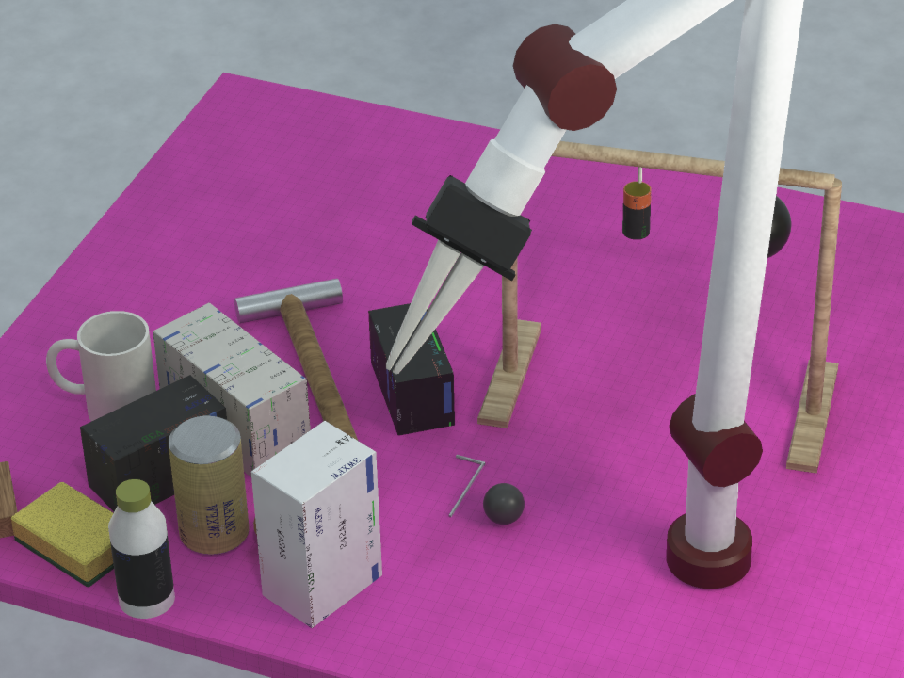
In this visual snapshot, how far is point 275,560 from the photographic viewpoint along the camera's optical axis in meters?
2.321

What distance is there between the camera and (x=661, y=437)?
2.531 meters

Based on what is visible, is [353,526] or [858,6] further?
[858,6]

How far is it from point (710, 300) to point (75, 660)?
5.138 feet

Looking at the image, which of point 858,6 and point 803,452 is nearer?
point 803,452

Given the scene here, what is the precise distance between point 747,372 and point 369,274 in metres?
0.624

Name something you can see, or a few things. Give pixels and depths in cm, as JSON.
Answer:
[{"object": "can", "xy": [209, 485], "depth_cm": 235.4}, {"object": "box", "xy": [142, 439], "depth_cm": 242.7}]

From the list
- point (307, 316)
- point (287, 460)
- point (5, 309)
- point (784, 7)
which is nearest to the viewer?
point (784, 7)

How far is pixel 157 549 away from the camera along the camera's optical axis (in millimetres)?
2307

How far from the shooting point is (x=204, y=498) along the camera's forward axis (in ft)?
7.754

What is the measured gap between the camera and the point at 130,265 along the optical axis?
108.91 inches

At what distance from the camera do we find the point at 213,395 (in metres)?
2.484

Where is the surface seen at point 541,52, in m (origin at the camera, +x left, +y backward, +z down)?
(-0.070, -2.014, -0.224)

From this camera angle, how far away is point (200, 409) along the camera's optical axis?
8.068 ft

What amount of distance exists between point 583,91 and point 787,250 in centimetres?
80.7

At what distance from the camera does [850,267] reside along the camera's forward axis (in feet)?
8.980

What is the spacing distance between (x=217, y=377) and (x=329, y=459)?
23.2 centimetres

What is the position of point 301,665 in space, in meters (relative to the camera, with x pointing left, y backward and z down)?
(0.134, -2.302, 0.292)
